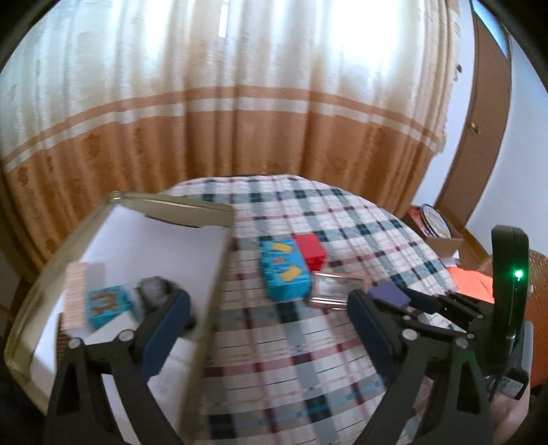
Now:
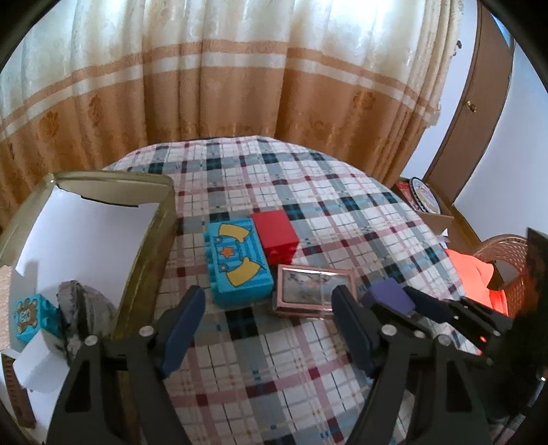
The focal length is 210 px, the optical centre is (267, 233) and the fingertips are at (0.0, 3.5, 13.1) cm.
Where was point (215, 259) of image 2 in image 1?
[271, 265]
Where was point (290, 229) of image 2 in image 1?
[320, 247]
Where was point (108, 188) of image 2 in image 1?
[172, 211]
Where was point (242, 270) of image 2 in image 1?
[290, 272]
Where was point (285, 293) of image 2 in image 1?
[319, 289]
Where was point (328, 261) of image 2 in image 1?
[347, 271]
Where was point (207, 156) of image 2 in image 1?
[249, 190]
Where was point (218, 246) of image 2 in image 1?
[272, 257]
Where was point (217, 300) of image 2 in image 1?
[271, 295]
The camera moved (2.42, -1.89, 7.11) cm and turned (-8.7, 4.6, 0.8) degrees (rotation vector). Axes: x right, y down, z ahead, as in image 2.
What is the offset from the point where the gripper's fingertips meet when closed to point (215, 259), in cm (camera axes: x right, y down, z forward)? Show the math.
Match in image 1: (271, 265)
Lens distortion: small
Corrected for the turn = (271, 265) rotated by (8.7, -4.6, -0.8) degrees = (254, 233)
Shift in x = 254 - 215 = 39 px
Pixels from centre = 254 - 267 = -13 px
Depth = (focal length × move right - pixels from centre × move ahead) / shift = (210 × 2.42 - (-13) × 7.11) / 39 = (508.2 - (-92.43)) / 39 = 600.63 / 39 = 15.4 cm
Right of the camera = (x - centre x) × depth / focal length = (215 - 267) × 15.4 / 210 = -3.8 cm
Down from the camera = (y - centre y) × depth / focal length = (259 - 233) × 15.4 / 210 = 1.9 cm
Offset = (right, down, depth) - fingertips = (-3.8, 1.9, 15.4) - (0.0, 3.5, 13.1) = (-3.8, -1.6, 2.3) cm
If I closed now, would that point be between the fingertips? no
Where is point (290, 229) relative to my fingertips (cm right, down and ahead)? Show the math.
Match in image 1: (320, 247)
Lens distortion: too large to triangulate
Estimated depth ≈ 17.7 cm
Right of the camera = (x - centre x) × depth / focal length = (290 - 267) × 17.7 / 210 = 1.9 cm
Down from the camera = (y - centre y) × depth / focal length = (229 - 233) × 17.7 / 210 = -0.3 cm
Offset = (right, down, depth) - fingertips = (1.9, -0.3, 17.7) - (0.0, 3.5, 13.1) = (1.9, -3.8, 4.6) cm
If I closed now, would that point be between the fingertips? no
